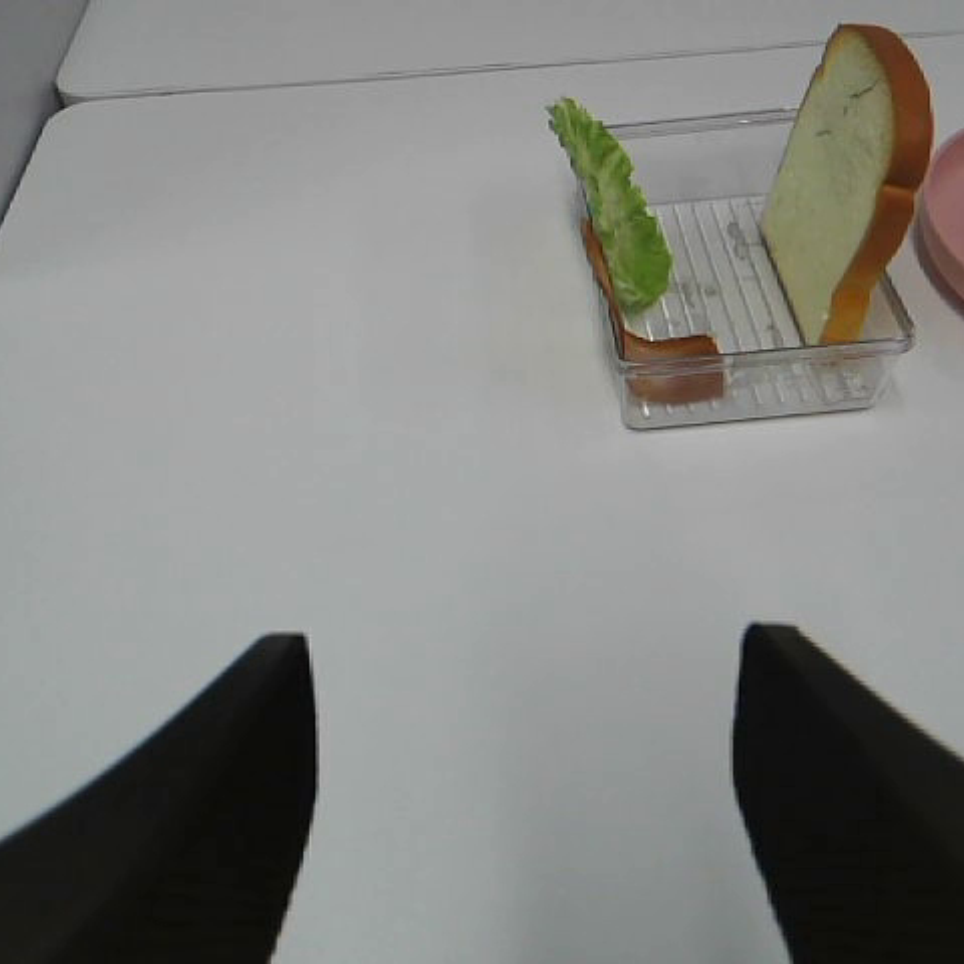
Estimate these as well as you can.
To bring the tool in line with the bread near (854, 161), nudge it right.
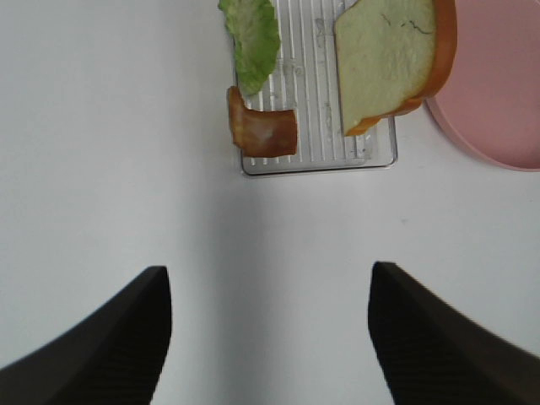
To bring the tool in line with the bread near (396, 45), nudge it right.
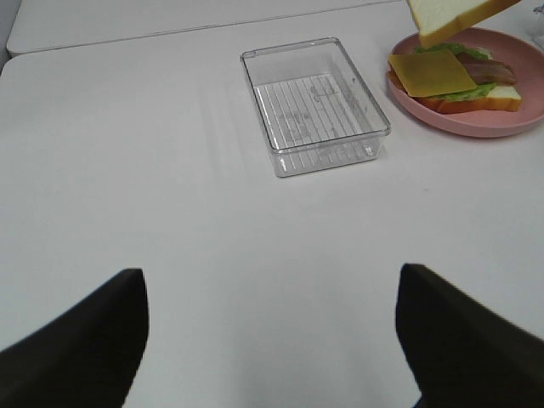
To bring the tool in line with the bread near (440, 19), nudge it right.
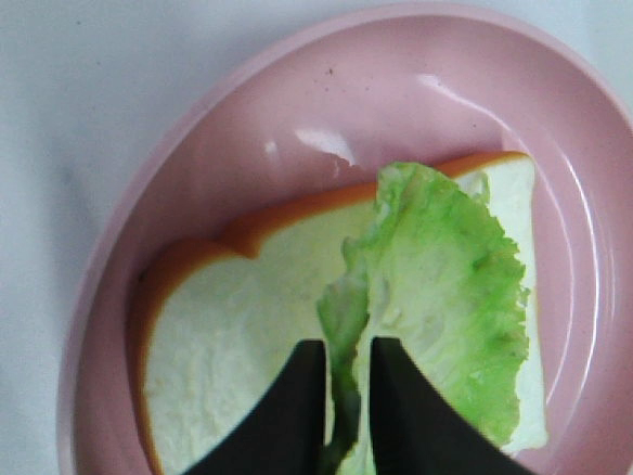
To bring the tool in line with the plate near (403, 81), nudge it right.
